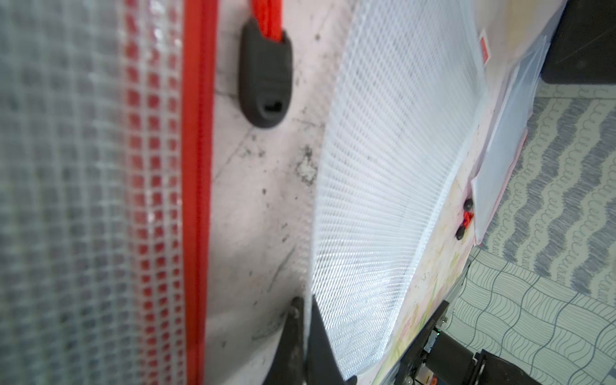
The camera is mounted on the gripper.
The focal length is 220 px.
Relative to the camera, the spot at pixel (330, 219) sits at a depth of 88 millimeters.
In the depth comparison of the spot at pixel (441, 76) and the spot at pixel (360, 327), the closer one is the spot at pixel (441, 76).
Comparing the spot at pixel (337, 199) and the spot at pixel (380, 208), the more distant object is the spot at pixel (380, 208).
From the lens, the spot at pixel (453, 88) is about 129 millimeters away.
